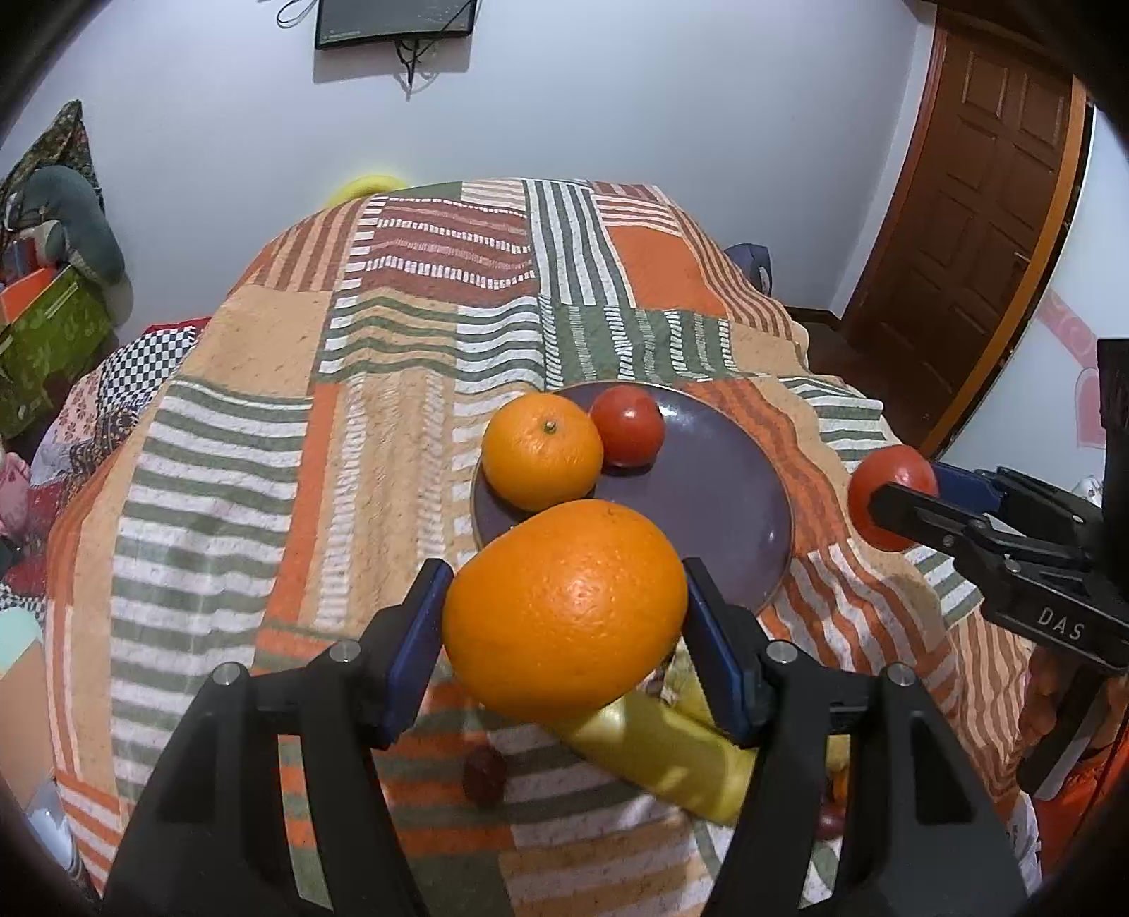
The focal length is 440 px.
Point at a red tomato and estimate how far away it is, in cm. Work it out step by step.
Pixel: (629, 422)
Endpoints: (616, 386), (642, 465)
Size in the image = sqrt((642 - 616)^2 + (465 - 386)^2) = 83 px
Actual size: about 5.1 cm
Distance = focal length * actual size / size in the image = 440 * 5.1 / 83 = 27.0 cm
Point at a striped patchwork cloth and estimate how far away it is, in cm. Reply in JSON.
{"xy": [288, 482], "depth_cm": 24.1}
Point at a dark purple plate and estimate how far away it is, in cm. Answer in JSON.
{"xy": [711, 488], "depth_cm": 26.7}
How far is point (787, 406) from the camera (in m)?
0.333
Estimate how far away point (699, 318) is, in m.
0.431
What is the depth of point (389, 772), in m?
0.137
